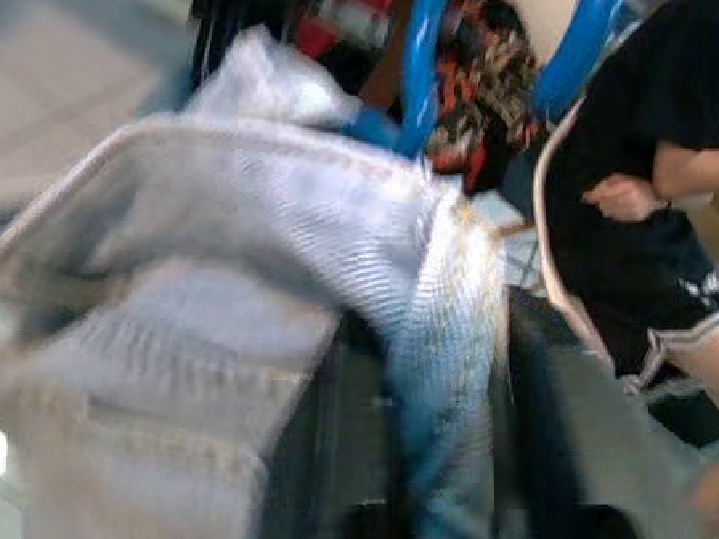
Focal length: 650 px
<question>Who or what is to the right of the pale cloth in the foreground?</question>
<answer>A person dressed in dark clothes is to the right of the pale cloth.</answer>
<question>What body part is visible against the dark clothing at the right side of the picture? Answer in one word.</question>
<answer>Hand</answer>
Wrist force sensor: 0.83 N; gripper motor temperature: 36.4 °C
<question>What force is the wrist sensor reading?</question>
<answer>The wrist force sensor is reading 0.83 N.</answer>
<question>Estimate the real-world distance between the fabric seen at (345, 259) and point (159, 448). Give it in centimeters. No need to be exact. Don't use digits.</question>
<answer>Six centimetres</answer>
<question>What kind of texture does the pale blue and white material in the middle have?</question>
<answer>Fine ribbed lines</answer>
